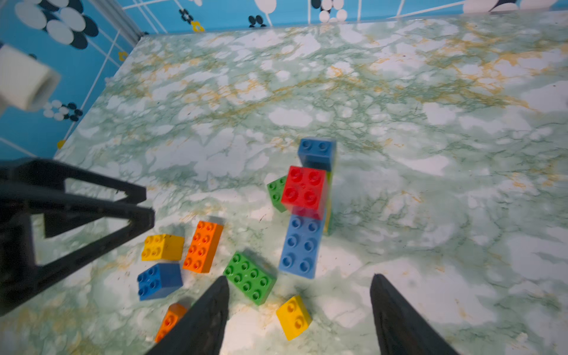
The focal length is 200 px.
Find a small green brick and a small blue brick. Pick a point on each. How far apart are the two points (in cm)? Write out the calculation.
Small green brick: pixel (251, 280), depth ≈ 24.9 cm
Small blue brick: pixel (160, 279), depth ≈ 25.8 cm
Gap in the image plane ≈ 12.1 cm
Depth gap = 25.8 - 24.9 = 0.9 cm
Straight-line distance = sqrt(gap in the image plane^2 + depth gap^2) = sqrt(12.1^2 + 0.9^2) = 12.1 cm
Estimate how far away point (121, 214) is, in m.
0.147
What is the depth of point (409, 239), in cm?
24.9
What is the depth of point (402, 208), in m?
0.265
